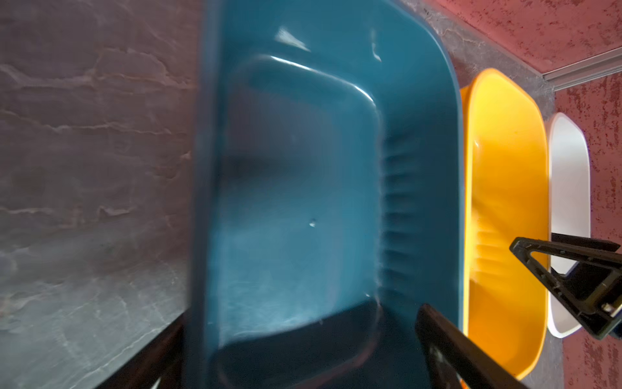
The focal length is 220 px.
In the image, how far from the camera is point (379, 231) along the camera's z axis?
0.197m

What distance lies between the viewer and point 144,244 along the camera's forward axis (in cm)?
11.8

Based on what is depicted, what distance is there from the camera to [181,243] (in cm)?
12.6

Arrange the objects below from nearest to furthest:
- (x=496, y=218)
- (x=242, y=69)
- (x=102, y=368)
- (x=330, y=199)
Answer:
(x=102, y=368) < (x=242, y=69) < (x=330, y=199) < (x=496, y=218)

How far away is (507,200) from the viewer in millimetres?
266

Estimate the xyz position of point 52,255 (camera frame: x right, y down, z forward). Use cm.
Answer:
(-12.0, 2.7, 10.2)

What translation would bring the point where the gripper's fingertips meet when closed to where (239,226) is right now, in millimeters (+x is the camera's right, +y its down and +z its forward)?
(-44, -30, 49)

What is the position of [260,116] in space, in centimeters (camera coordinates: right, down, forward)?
(-3.3, -4.9, 15.1)

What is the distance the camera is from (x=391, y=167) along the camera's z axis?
0.638 ft

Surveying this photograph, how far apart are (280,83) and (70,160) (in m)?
0.122

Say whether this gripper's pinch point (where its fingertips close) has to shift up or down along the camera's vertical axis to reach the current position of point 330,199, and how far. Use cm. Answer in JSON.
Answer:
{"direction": "up", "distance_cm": 4.6}

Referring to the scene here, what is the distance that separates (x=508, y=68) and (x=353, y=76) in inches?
13.35

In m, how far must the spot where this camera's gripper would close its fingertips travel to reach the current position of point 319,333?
0.088

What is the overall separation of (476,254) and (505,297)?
0.161ft

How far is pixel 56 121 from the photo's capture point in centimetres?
10.3

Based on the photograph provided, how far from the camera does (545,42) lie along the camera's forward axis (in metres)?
0.373

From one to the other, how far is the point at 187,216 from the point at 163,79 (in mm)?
75

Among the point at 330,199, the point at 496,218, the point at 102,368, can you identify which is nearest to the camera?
the point at 102,368

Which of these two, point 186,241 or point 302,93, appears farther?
point 302,93

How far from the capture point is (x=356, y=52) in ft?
0.521

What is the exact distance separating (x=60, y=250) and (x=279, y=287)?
0.378ft

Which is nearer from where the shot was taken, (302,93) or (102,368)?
(102,368)

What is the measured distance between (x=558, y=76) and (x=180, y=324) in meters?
0.755

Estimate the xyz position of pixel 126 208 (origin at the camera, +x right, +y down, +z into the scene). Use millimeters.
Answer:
(-96, 8, 115)

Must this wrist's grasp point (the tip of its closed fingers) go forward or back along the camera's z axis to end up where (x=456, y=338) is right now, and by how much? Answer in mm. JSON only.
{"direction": "back", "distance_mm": 22}

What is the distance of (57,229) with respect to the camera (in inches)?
4.03
